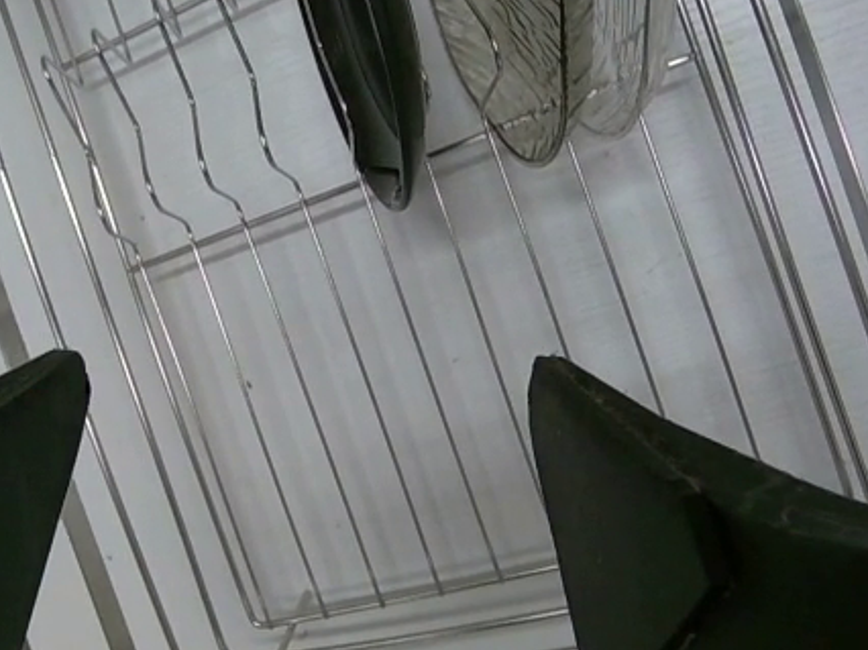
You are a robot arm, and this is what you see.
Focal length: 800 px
> Assume the black plate @ 357,5 stays where it is. Does the gripper need to move right to align with it?
1) No
2) Yes
2)
> From where the camera sits, is the rack @ 308,351 closer or farther than the black plate @ 357,5?
1) closer
2) farther
2)
